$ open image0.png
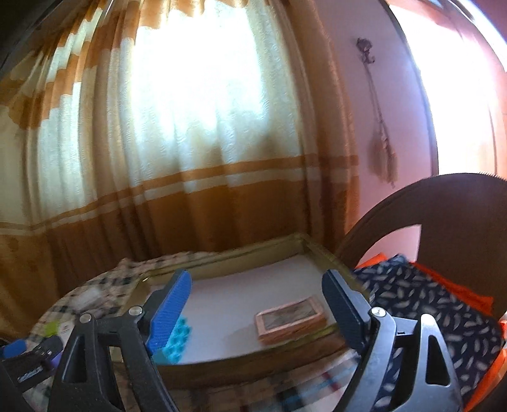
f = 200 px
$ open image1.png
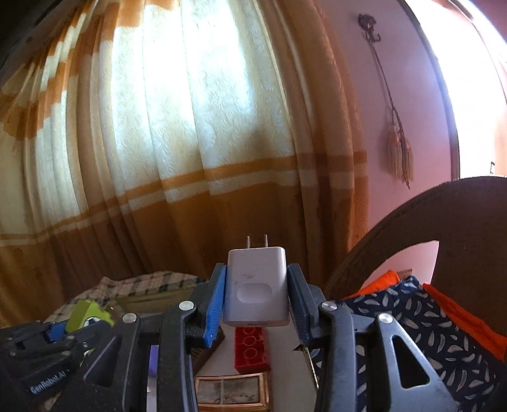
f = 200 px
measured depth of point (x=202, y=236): 53.6 centimetres
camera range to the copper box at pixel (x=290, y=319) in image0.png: 18.6 centimetres
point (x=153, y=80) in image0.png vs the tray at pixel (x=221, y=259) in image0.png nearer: the tray at pixel (x=221, y=259) in image0.png
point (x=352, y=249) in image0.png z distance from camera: 43.8 centimetres
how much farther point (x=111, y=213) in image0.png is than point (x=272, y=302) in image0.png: 35.5 centimetres
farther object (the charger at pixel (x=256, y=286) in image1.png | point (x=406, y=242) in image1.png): point (x=406, y=242) in image1.png
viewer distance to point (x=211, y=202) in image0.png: 58.2 centimetres
